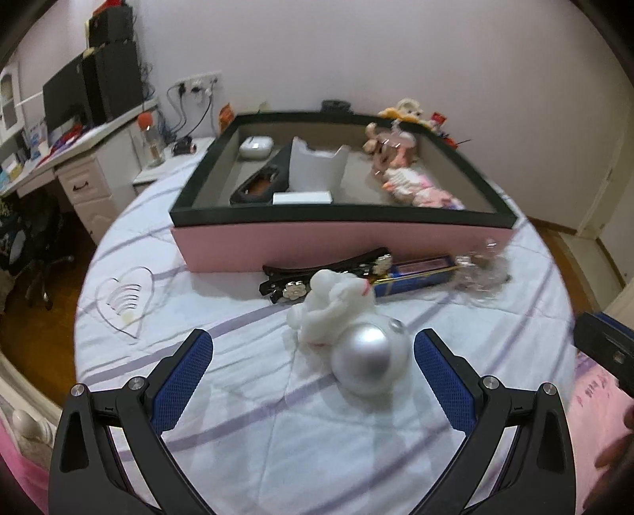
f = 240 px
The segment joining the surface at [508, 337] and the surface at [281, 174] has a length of 25.9 centimeters.
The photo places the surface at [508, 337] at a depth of 14.0 centimeters.
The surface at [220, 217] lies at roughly 14.3 centimeters from the camera.
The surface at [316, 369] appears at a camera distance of 13.3 centimeters.
